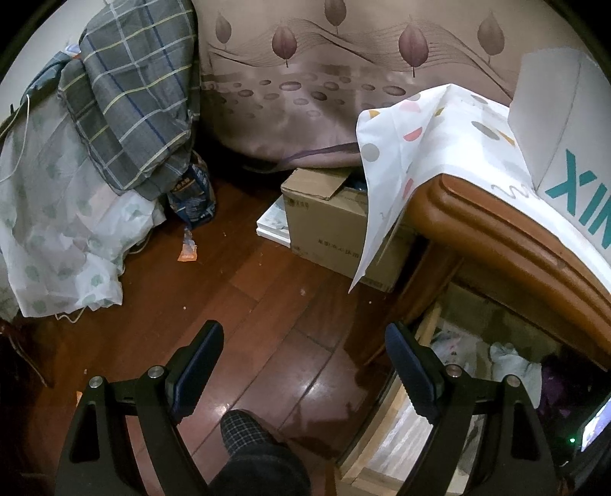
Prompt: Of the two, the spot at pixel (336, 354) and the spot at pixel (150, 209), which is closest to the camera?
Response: The spot at pixel (336, 354).

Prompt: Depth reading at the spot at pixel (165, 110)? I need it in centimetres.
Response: 51.2 centimeters.

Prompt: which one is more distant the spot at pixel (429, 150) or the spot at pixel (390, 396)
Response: The spot at pixel (390, 396).

